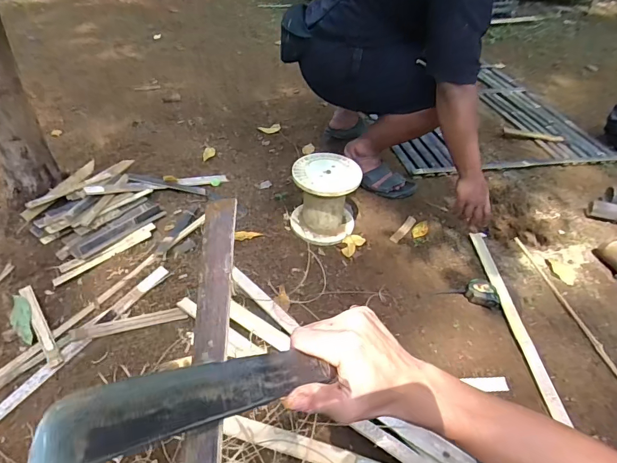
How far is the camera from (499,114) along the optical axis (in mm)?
2184

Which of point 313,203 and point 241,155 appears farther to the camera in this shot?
point 241,155

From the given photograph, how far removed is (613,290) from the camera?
120.0cm

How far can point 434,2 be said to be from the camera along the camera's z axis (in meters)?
1.07

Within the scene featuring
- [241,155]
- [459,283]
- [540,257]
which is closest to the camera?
[459,283]

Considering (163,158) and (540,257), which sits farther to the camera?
(163,158)

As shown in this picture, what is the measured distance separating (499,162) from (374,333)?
160.8cm

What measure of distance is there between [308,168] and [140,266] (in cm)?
53.9

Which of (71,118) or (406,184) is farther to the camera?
(71,118)

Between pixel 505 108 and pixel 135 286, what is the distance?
2069 millimetres

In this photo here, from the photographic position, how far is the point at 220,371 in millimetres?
274

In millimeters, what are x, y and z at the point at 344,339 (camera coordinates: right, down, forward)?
(30, 89, 345)

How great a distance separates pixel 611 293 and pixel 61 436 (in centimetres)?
139.3

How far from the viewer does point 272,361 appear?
1.039 ft

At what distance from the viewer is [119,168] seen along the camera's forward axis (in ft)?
4.31

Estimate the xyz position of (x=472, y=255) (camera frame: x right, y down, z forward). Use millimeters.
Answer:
(490, 73, 1265)

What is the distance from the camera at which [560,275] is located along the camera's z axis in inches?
49.86

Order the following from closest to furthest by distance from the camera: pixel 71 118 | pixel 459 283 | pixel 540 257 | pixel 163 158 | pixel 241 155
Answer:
pixel 459 283
pixel 540 257
pixel 163 158
pixel 241 155
pixel 71 118

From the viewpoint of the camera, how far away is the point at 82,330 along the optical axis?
91.5cm

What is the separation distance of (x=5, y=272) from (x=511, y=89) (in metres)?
2.51

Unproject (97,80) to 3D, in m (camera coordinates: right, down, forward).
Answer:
(-1.152, -0.826, 2.256)

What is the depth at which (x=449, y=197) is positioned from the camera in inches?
60.40

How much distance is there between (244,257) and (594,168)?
154.1 cm
